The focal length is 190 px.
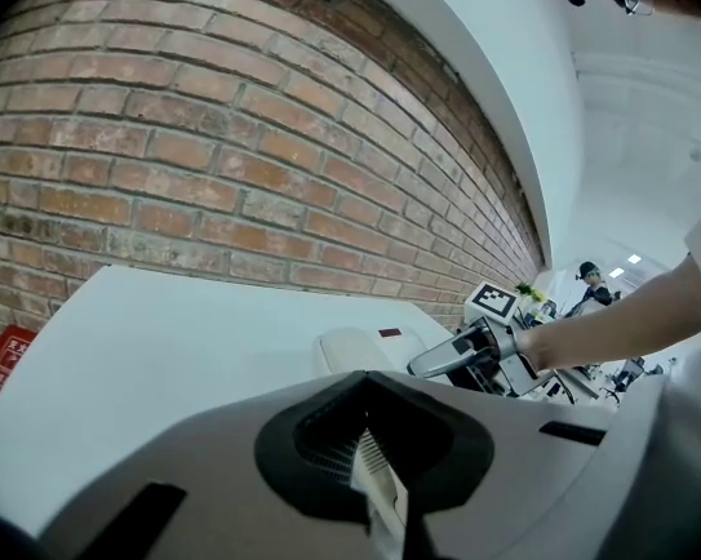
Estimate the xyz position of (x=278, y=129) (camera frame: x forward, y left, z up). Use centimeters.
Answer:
(27.4, 12.6, 25.5)

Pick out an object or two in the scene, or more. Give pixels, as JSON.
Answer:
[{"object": "telephone", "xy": [363, 346]}]

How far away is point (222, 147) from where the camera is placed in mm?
248

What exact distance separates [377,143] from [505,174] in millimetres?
672

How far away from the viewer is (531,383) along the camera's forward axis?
0.15 metres

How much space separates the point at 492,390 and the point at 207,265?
18.57 inches

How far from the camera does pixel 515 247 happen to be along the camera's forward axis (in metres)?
1.00

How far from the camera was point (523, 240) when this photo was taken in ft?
3.38

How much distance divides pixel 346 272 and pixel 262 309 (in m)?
0.22

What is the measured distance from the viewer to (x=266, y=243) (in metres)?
0.35

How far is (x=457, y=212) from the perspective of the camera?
0.57 metres

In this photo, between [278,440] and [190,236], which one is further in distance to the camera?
[190,236]

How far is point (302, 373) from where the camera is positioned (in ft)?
0.79

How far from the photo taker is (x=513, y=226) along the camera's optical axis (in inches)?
33.69

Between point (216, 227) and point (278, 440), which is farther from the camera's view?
point (216, 227)

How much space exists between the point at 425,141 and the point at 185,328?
61.1 cm

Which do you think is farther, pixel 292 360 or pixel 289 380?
pixel 292 360

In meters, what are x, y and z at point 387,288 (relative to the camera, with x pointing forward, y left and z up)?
(0.570, -0.111, -0.025)
